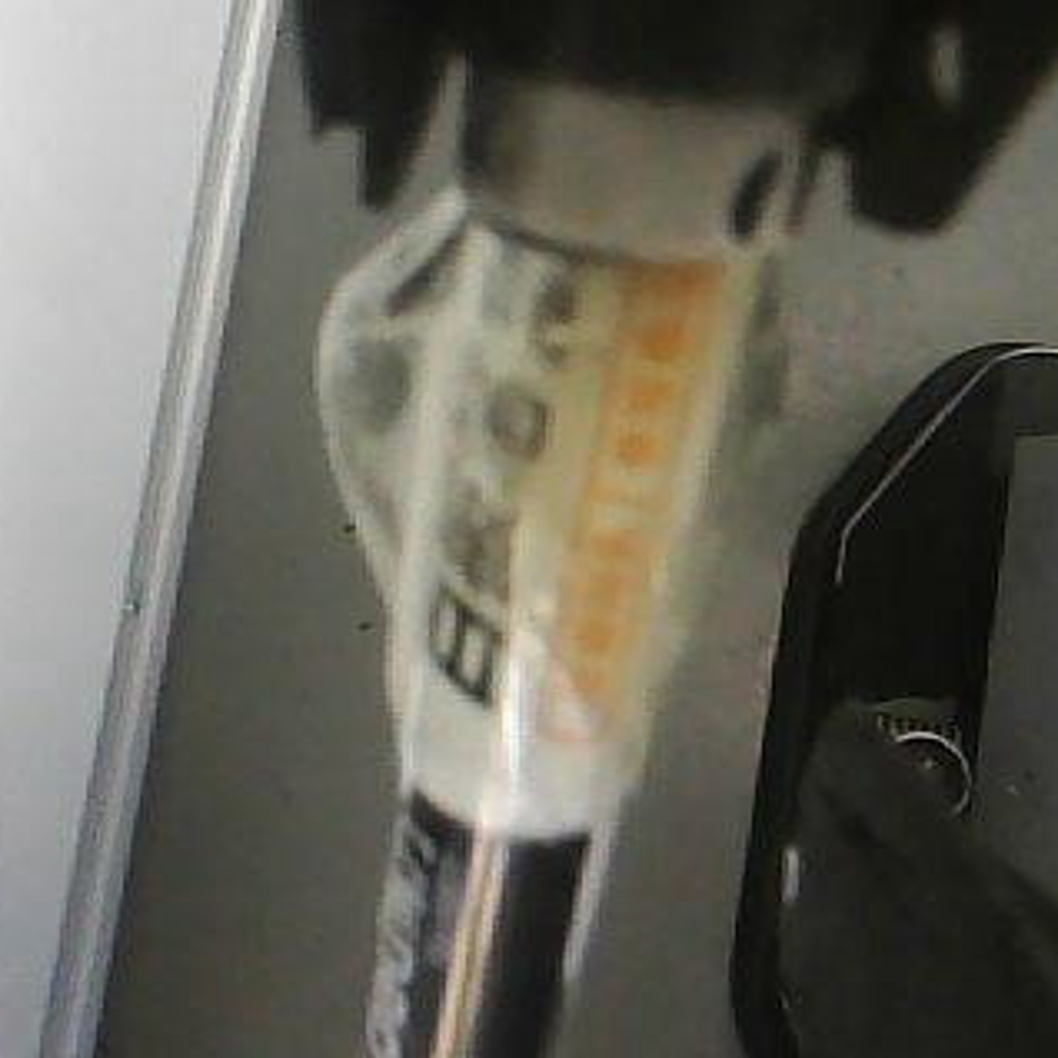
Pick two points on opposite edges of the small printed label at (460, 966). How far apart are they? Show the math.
True size ≈ 1.3 cm
Edges: (376, 952), (560, 983)
Size in pixels = √((560 - 376)² + (983 - 952)²) = 187 px
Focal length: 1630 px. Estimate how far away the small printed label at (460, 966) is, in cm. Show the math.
Depth = focal length · true size / size in pixels = 1630 · 1.3 / 187 = 11.3 cm
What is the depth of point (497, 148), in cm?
7.3
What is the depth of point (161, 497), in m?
0.435
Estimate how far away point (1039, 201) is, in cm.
109.7
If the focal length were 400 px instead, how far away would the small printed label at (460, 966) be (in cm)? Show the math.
Depth = focal length · true size / size in pixels = 400 · 1.3 / 187 = 2.8 cm
